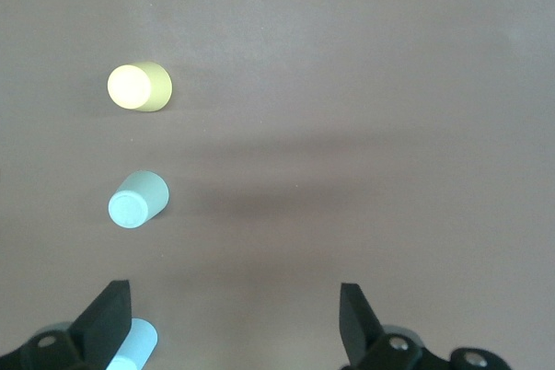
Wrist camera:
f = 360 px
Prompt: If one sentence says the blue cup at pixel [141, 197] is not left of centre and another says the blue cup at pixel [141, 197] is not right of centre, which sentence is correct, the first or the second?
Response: the second

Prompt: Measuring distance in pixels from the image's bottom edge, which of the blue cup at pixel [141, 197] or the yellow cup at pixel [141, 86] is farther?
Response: the yellow cup

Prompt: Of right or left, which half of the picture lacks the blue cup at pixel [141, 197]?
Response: right

